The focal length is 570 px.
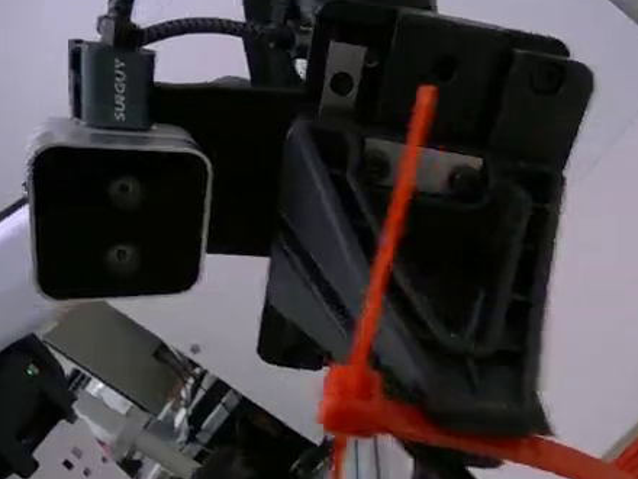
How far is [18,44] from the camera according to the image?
0.82 m

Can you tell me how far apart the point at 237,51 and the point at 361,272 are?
2.470 feet

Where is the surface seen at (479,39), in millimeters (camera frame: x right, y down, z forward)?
(38, -48, 137)

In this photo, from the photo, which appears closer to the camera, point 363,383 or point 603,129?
point 363,383

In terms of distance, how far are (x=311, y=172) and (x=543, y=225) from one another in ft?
0.17

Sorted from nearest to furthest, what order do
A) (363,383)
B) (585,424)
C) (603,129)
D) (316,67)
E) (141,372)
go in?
(363,383), (316,67), (585,424), (603,129), (141,372)

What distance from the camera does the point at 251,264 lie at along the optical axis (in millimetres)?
859

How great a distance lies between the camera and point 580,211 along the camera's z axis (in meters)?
0.75

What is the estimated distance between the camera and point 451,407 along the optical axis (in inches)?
3.11

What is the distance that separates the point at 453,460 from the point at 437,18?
103mm

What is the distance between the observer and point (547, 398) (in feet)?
1.85

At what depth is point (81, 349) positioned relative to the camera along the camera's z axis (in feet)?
5.98

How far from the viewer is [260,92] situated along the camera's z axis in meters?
0.16

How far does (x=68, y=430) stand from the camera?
14.89 inches

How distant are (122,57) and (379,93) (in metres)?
0.06

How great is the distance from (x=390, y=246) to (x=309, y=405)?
0.85m

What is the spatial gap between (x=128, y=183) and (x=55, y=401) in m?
0.30

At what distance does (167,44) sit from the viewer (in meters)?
0.80

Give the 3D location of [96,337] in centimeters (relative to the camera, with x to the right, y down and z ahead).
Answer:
(-74.6, 32.9, 189.7)

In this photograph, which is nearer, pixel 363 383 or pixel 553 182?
pixel 363 383

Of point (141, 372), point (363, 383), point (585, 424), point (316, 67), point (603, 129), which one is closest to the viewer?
point (363, 383)

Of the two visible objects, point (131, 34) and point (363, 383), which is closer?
point (363, 383)

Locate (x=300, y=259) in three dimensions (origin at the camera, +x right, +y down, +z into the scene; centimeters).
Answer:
(-0.4, 0.5, 13.5)
